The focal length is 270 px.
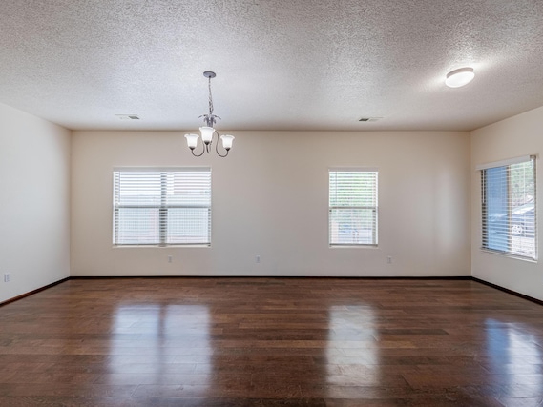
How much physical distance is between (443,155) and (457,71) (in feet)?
8.79

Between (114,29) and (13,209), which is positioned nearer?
(114,29)

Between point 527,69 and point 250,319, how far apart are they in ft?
12.3

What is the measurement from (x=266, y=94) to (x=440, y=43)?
5.70ft

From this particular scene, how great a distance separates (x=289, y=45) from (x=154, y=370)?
2841 millimetres

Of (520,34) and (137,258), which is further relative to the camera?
(137,258)

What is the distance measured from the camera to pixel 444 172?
497cm

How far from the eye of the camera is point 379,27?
80.7 inches

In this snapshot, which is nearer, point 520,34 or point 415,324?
point 520,34

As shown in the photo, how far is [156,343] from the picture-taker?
250 centimetres

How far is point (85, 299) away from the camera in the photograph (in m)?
3.63

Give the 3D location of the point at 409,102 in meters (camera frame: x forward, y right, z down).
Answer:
(3.57, 1.77, -1.30)

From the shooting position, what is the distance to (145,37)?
210 centimetres

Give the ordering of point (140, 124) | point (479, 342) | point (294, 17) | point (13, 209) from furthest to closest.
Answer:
point (140, 124) → point (13, 209) → point (479, 342) → point (294, 17)

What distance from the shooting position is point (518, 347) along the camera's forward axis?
2583 mm

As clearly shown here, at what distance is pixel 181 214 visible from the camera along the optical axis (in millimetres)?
4828

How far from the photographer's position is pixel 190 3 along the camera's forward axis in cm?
176

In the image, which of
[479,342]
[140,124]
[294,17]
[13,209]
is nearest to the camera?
[294,17]

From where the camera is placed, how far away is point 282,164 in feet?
15.9

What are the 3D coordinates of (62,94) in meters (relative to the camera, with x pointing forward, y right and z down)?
(3.15, -2.52, -1.31)

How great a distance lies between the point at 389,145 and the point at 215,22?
3936 mm

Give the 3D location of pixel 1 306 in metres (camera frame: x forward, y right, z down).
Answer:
(3.32, -3.47, 1.32)

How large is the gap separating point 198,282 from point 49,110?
3.37m
